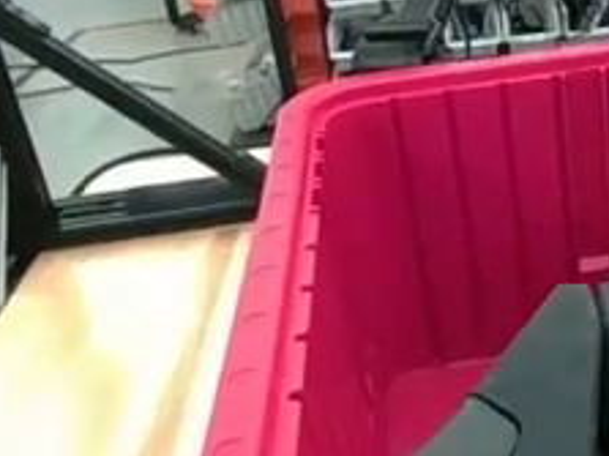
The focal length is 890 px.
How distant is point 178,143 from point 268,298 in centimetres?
51.9

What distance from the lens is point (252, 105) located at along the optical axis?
10.393ft

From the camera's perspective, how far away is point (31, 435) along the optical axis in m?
0.630

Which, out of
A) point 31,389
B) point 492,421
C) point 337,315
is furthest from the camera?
point 31,389

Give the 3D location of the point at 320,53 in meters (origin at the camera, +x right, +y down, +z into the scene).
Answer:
(0.061, -0.562, 2.857)

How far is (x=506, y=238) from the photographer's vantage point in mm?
540

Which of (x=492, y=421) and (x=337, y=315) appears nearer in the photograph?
(x=492, y=421)

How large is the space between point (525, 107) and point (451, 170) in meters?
0.058

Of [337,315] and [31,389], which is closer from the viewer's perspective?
[337,315]

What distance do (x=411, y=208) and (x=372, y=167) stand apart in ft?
0.122

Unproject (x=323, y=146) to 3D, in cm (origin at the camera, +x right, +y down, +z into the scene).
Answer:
(1.2, -4.4, 47.8)

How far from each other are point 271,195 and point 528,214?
0.201 metres

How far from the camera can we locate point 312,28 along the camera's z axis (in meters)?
2.830

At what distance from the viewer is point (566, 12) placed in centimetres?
235.6

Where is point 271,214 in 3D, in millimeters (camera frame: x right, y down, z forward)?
(-12, -6, 383)

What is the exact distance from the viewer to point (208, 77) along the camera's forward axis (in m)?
3.936

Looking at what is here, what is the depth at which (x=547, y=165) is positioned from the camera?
0.517 metres

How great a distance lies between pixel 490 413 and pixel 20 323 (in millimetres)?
736

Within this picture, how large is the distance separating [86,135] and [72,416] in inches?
127.14

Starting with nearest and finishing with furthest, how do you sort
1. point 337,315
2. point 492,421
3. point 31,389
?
point 492,421 < point 337,315 < point 31,389

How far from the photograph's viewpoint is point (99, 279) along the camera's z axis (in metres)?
0.806

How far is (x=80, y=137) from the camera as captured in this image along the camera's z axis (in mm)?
3728
